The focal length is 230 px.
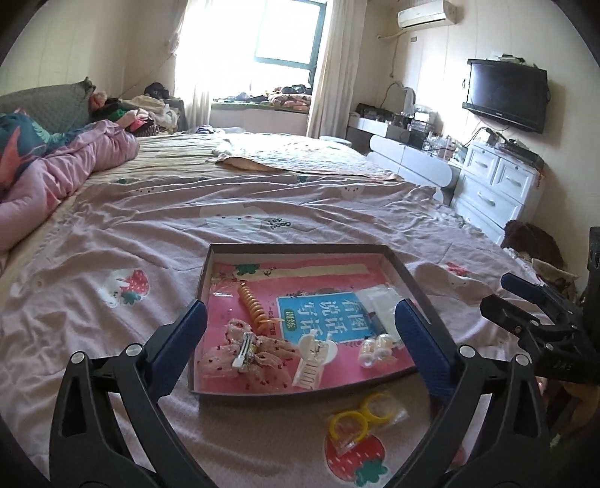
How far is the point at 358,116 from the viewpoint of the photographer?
8.071ft

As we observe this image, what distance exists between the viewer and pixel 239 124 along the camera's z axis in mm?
2477

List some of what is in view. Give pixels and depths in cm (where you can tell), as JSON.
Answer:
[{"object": "clip", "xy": [248, 353], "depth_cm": 20.0}, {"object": "pink bedsheet", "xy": [263, 210], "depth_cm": 51.4}, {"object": "bag", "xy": [360, 413], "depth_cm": 17.1}, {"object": "TV", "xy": [506, 94]}, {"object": "shallow cardboard tray", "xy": [300, 249], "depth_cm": 36.9}, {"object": "orange spiral hair tie", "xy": [255, 306]}]

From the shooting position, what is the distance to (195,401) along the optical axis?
0.167m

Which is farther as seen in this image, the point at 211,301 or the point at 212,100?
the point at 212,100

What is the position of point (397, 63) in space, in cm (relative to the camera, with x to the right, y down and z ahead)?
(124.3, -222.2, 208.9)

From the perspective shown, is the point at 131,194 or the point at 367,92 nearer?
the point at 131,194

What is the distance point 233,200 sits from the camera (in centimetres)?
54.8

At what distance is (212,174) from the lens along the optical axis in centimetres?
71.5

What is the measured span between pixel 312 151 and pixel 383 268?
96.7 cm

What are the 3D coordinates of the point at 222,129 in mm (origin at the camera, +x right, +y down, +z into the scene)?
(-856, -1230, 2290)

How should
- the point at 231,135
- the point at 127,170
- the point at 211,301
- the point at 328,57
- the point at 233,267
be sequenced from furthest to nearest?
the point at 328,57
the point at 231,135
the point at 127,170
the point at 233,267
the point at 211,301

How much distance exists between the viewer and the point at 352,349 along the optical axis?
0.822 ft

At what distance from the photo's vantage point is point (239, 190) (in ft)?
1.906

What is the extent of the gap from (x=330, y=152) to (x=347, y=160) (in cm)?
18.1

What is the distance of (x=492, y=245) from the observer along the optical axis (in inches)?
20.03

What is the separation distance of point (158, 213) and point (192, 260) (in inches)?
7.52

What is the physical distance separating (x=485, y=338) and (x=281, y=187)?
599 millimetres
